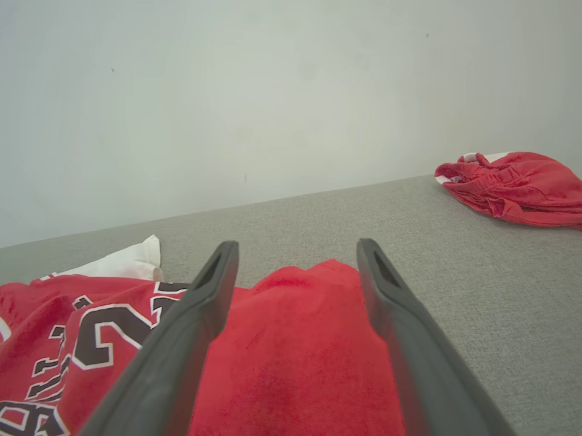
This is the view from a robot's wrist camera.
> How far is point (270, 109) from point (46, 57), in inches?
16.6
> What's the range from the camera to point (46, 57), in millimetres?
577
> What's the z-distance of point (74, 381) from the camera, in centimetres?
16.9
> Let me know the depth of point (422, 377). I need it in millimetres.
60
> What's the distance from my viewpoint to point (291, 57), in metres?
0.561
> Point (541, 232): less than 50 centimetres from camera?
Yes.
